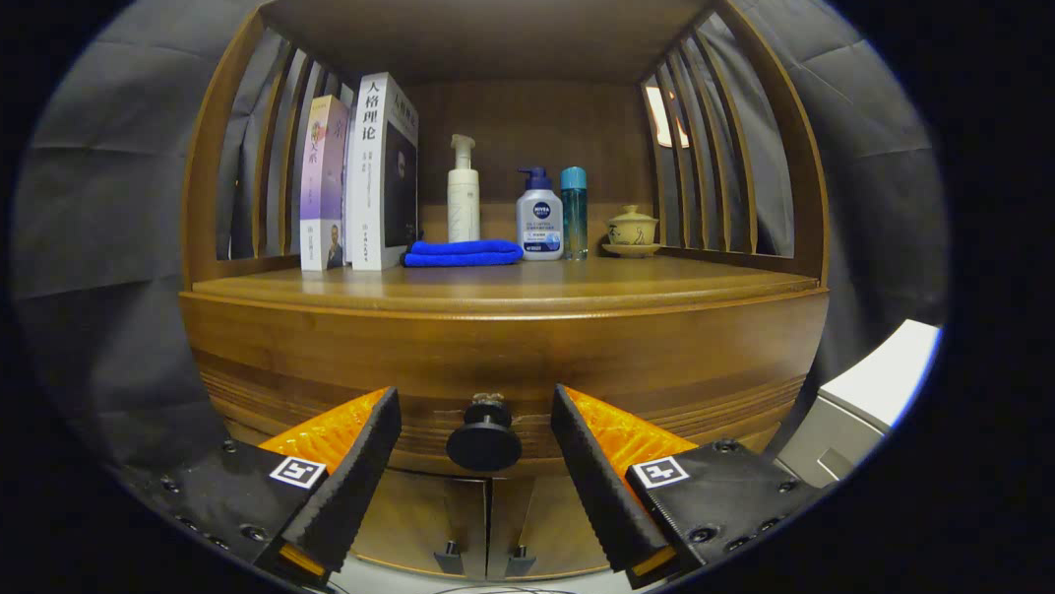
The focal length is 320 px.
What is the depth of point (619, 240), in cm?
43.0
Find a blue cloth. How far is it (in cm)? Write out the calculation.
Pixel: (477, 253)
Endpoints: (405, 254), (522, 252)
Apparent size = sqrt((522 - 405)^2 + (254 - 252)^2) = 117 px
True size: about 13.5 cm
Depth = focal length * true size / apparent size = 320 * 13.5 / 117 = 36.9 cm
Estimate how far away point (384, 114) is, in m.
0.313
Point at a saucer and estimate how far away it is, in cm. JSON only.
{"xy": [630, 250], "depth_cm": 41.8}
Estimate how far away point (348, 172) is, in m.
0.352
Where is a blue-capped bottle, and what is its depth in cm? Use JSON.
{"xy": [574, 174], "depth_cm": 41.0}
